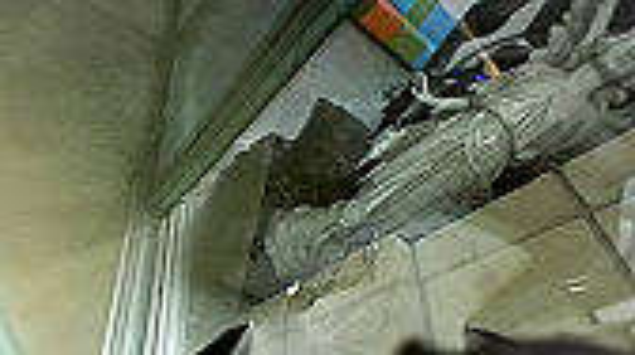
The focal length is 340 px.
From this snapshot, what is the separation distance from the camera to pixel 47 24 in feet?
4.277

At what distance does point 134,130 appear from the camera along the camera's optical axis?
132.9cm

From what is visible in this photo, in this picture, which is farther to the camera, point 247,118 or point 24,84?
point 24,84

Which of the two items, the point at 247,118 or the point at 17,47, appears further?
the point at 17,47

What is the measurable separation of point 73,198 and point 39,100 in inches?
14.98

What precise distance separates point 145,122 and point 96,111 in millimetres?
169

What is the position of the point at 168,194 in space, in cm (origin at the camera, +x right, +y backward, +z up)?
(-50.8, -116.9, -6.0)

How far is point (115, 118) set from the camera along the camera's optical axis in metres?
1.314

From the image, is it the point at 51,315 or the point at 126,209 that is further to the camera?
the point at 126,209

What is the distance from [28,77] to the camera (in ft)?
3.830

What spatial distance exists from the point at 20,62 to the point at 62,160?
38.5 cm

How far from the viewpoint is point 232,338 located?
11.3cm

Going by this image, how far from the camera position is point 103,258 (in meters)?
1.091

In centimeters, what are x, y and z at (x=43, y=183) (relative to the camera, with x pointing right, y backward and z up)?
(-84.2, -104.9, -1.9)

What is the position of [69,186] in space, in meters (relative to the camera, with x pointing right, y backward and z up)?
(-0.795, -1.099, -0.032)

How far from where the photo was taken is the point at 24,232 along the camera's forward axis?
3.136 feet

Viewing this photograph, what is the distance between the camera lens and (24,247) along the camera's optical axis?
94.1 centimetres

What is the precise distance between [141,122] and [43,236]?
0.547m

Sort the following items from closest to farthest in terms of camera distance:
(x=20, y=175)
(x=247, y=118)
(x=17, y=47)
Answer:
1. (x=247, y=118)
2. (x=20, y=175)
3. (x=17, y=47)

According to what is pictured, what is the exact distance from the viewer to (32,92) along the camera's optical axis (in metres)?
1.159

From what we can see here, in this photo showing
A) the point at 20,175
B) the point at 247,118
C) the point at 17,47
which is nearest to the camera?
the point at 247,118

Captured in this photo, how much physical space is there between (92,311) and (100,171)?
0.478 m

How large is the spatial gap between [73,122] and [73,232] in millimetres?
415
